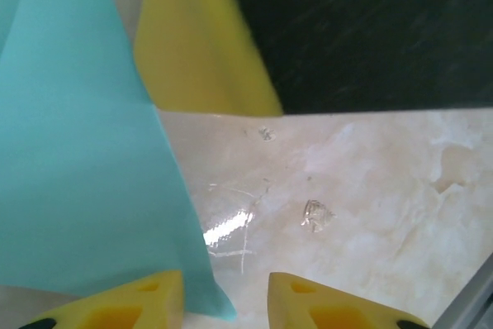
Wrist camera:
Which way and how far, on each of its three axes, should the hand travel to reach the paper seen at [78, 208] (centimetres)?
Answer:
4.1cm to the left, 2.3cm up, 0.5cm forward
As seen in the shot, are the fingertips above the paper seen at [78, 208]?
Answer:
no
